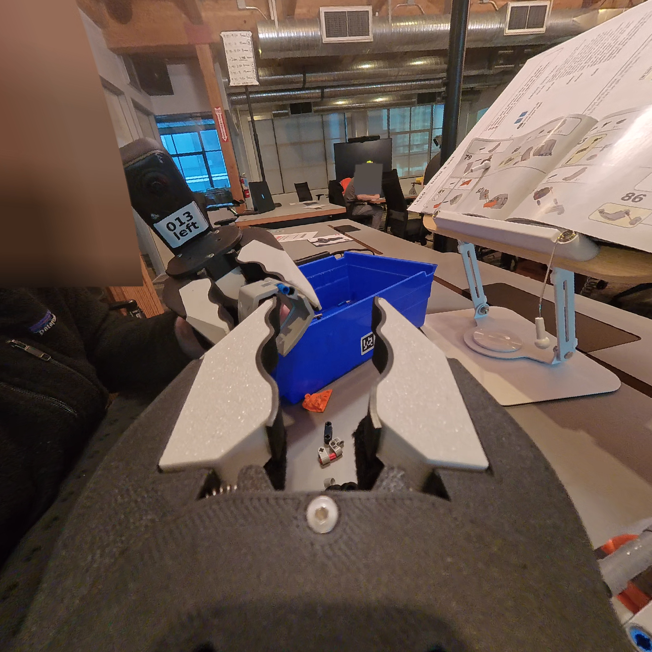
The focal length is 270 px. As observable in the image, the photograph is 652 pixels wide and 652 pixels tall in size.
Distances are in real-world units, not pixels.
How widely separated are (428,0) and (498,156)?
5.753 m

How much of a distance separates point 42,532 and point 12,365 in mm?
144

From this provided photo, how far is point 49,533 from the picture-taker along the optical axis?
0.212 m

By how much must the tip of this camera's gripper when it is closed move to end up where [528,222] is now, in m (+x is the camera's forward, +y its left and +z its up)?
(0.110, -0.194, 0.085)

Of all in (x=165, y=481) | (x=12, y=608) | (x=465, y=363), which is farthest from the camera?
(x=465, y=363)

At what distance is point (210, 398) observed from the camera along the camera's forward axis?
0.252 feet

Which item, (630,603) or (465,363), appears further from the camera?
(465,363)

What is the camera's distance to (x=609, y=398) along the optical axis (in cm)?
29.4

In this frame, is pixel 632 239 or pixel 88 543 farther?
pixel 632 239

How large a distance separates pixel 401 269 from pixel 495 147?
207 mm

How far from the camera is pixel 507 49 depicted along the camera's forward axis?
4.777 m

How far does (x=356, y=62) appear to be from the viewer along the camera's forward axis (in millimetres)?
4506

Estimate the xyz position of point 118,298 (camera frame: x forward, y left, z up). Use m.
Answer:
(0.617, 0.469, 0.062)

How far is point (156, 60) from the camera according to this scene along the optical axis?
4.338 metres

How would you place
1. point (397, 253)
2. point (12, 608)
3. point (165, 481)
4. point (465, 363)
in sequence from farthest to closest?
point (397, 253), point (465, 363), point (12, 608), point (165, 481)

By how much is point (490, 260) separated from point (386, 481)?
2.990 metres

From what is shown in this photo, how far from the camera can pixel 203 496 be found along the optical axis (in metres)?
0.056

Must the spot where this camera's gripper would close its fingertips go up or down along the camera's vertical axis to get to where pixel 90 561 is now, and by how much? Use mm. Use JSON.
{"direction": "down", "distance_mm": 55}

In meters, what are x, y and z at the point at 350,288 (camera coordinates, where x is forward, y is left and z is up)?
(0.582, -0.052, 0.081)

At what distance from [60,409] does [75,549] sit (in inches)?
12.27

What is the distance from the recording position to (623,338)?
382mm

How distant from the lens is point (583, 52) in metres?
0.341

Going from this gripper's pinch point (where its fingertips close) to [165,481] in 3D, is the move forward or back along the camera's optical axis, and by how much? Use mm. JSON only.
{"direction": "back", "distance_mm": 95}

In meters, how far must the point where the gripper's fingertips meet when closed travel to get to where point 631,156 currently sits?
0.281

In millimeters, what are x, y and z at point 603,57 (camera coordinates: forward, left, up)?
(310, -314, 303)

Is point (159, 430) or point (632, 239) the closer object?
point (159, 430)

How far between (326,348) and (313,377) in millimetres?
40
